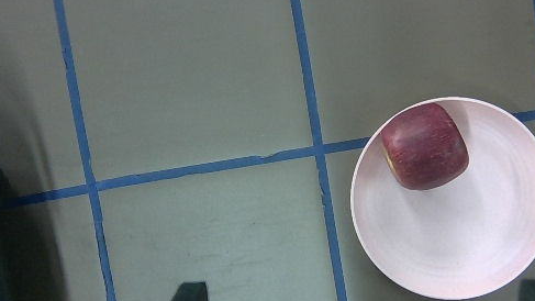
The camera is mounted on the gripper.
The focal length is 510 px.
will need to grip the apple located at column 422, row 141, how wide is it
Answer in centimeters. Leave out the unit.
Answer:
6.7
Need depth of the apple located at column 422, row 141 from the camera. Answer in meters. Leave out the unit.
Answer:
0.442
